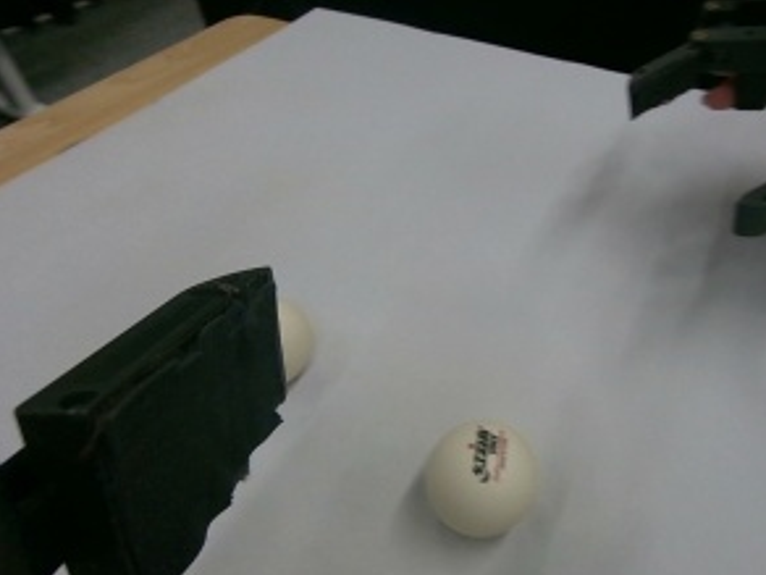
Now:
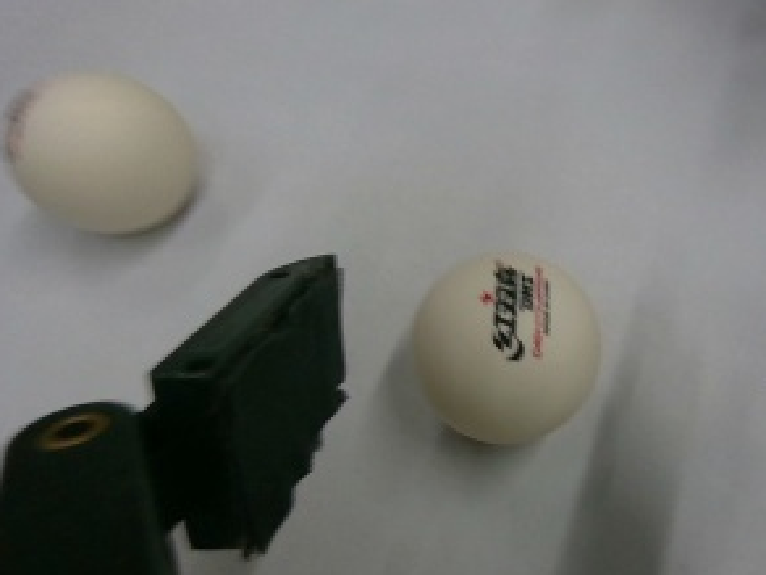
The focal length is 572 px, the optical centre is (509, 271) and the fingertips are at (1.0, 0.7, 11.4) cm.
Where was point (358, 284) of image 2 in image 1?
[394, 434]
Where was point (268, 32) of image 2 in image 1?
[355, 258]
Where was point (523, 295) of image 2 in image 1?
[491, 445]
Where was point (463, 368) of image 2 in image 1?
[453, 485]
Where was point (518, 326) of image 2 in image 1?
[487, 463]
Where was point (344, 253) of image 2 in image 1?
[387, 413]
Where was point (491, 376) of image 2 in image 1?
[469, 490]
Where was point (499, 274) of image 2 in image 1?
[479, 433]
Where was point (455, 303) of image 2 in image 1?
[452, 448]
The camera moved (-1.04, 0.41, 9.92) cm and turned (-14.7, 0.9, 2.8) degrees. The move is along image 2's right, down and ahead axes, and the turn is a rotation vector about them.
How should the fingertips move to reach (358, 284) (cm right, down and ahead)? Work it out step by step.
In image 1: (394, 434)
Lens distortion: small
With the camera's turn undone = (394, 434) rotated by (14.7, -0.9, -2.8) degrees = (394, 289)
Shift in x = 394 - 358 = 36 px
Pixels from centre = 394 - 509 = -115 px
Depth = (focal length × move right - pixels from centre × move ahead) / shift = (572 × (-1.04) - (-115) × 9.92) / 36 = (-594.88 - (-1140.8)) / 36 = 545.92 / 36 = 15.2 cm
Right of the camera = (x - centre x) × depth / focal length = (358 - 509) × 15.2 / 572 = -4.0 cm
Down from the camera = (y - centre y) × depth / focal length = (284 - 271) × 15.2 / 572 = 0.3 cm
Offset = (right, down, depth) - fingertips = (-4.0, 0.3, 15.2) - (1.0, 0.7, 11.4) = (-5.0, -0.4, 3.8) cm
Would closing now pinch that exact spot? no
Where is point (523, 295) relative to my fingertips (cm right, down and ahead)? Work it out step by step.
In image 1: (491, 445)
Lens distortion: small
With the camera's turn undone = (491, 445) rotated by (14.7, -0.9, -2.8) degrees = (488, 294)
Shift in x = 488 - 523 = -35 px
Pixels from centre = 488 - 509 = -21 px
Depth = (focal length × move right - pixels from centre × move ahead) / shift = (572 × (-1.04) - (-21) × 9.92) / (-35) = (-594.88 - (-208.32)) / (-35) = -386.56 / (-35) = 11.0 cm
Right of the camera = (x - centre x) × depth / focal length = (523 - 509) × 11.0 / 572 = 0.3 cm
Down from the camera = (y - centre y) × depth / focal length = (295 - 271) × 11.0 / 572 = 0.5 cm
Offset = (right, down, depth) - fingertips = (0.3, 0.5, 11.0) - (1.0, 0.7, 11.4) = (-0.7, -0.2, -0.4) cm
Would closing now pinch that exact spot? yes
